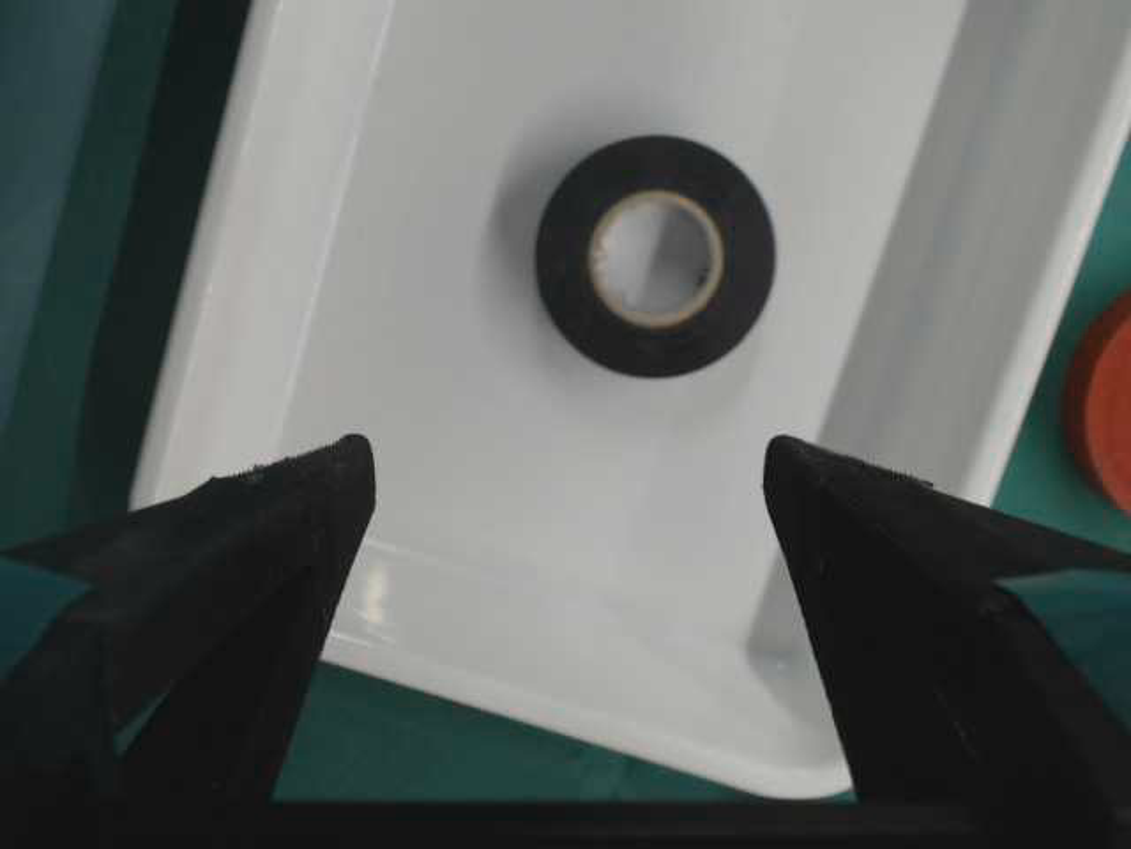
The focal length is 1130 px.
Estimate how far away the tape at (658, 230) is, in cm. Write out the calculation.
Actual size ≈ 6.5 cm
Edge pixels: (655, 137), (655, 375)
Size in pixels = 375 - 137 = 238 px
Depth = focal length × actual size / size in pixels = 1130 × 6.5 / 238 = 30.9 cm
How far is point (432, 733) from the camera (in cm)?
35.7
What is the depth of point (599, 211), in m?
0.307
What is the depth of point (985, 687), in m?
0.102
